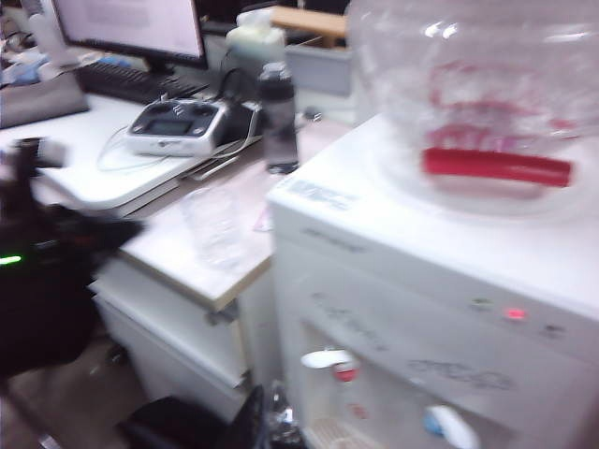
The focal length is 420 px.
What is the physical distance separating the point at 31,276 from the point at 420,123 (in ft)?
1.190

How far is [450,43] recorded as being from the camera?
28.0 centimetres

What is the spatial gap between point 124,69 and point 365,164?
1.080 m

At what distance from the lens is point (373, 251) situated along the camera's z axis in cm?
35.4

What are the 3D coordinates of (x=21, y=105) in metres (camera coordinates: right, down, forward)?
(-0.680, -0.283, 1.022)

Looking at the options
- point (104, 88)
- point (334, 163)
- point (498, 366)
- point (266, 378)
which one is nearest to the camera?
point (498, 366)

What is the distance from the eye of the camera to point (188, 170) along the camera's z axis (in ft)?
2.703

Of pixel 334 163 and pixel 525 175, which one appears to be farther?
pixel 334 163

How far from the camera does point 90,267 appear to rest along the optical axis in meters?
0.434

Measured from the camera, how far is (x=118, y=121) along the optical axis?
3.254 feet

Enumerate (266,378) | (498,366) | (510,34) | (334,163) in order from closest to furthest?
(510,34) < (498,366) < (334,163) < (266,378)

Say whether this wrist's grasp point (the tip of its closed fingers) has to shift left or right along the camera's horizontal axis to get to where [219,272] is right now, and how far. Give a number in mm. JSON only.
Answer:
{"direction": "left", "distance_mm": 118}

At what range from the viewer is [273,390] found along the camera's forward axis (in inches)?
30.08

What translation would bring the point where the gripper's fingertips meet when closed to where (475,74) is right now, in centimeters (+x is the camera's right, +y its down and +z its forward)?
(12.3, -13.6, 18.9)

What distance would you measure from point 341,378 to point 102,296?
23.82 inches

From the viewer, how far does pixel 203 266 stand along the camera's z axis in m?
0.647

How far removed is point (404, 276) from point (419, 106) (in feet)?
0.441

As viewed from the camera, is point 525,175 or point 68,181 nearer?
point 525,175

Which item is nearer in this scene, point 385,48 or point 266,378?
point 385,48

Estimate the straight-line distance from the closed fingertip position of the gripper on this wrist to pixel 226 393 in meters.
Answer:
0.692

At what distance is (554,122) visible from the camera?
294 mm

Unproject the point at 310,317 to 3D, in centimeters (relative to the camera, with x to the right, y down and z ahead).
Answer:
(0.6, 10.1, 45.6)

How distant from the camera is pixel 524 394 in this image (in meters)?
0.333

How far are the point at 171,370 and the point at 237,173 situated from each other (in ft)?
1.373

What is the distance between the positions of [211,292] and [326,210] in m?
0.290

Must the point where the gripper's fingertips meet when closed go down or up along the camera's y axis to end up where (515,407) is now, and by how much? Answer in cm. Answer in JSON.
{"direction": "down", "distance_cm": 11.1}

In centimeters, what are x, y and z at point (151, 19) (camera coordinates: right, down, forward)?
(-36.6, -48.7, 102.1)
